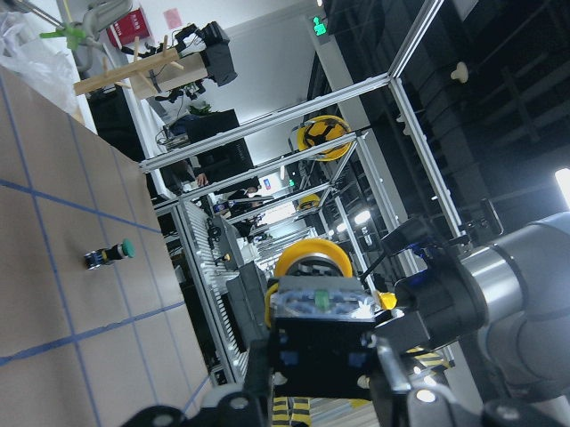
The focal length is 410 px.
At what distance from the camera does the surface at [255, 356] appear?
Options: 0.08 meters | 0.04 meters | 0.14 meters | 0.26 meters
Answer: 0.14 meters
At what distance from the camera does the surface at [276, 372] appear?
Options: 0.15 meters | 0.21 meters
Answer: 0.15 meters
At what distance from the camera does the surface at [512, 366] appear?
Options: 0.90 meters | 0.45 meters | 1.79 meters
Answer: 0.45 meters
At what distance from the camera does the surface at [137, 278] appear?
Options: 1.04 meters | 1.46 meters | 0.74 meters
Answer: 1.04 meters
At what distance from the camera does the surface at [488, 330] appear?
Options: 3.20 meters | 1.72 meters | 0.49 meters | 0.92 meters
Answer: 0.49 meters
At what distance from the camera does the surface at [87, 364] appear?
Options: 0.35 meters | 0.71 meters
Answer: 0.71 meters
